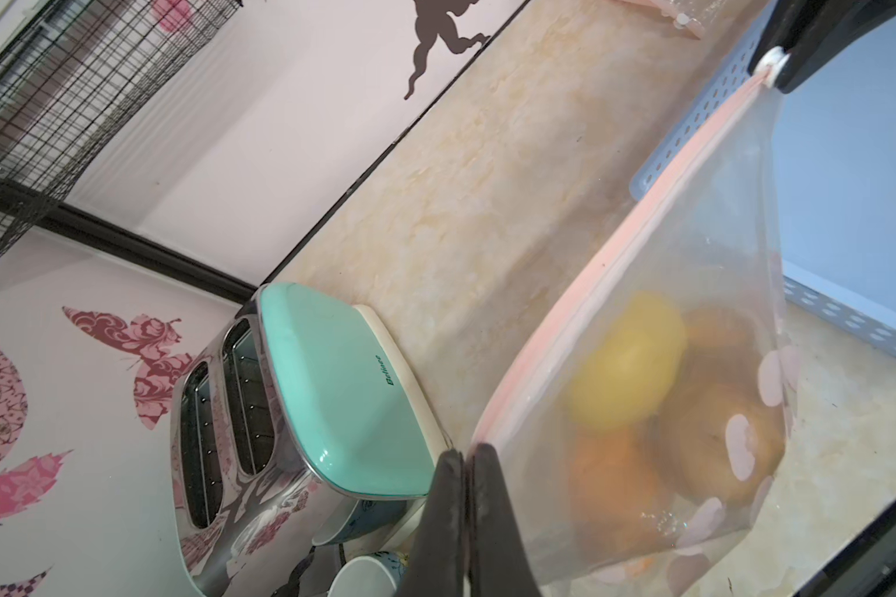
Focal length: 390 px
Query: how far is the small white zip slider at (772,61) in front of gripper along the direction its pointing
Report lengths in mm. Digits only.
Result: 134
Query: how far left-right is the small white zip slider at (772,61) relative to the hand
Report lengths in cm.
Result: right by 14
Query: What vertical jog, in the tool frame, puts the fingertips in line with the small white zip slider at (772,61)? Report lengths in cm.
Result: up by 8
